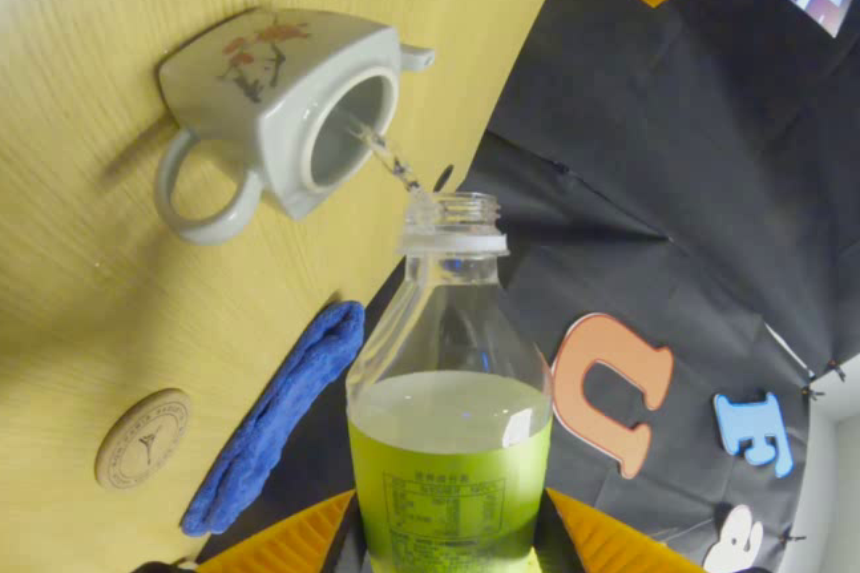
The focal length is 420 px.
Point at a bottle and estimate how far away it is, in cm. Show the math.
Location: (447, 383)
Opposite edges: (350, 431), (550, 416)
Size in the image = √((550 - 350)² + (431 - 416)²) = 201 px
Physical size ≈ 5.6 cm
Depth = focal length × physical size / size in the image = 420 × 5.6 / 201 = 11.7 cm
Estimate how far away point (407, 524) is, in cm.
10.6
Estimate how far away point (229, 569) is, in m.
0.076
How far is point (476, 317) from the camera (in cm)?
11.5
